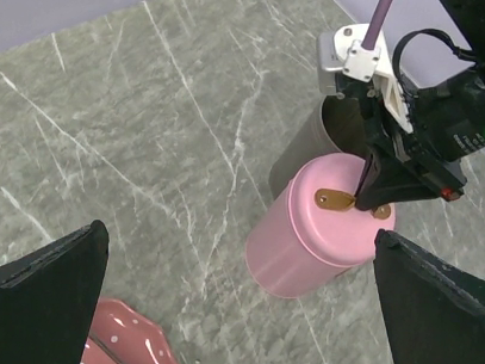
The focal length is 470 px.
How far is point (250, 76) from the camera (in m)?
0.700
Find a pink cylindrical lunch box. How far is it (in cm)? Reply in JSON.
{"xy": [310, 236], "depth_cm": 42.5}
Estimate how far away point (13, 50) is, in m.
0.590
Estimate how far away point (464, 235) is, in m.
0.695
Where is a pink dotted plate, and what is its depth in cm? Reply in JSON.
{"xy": [129, 340], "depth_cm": 47.0}
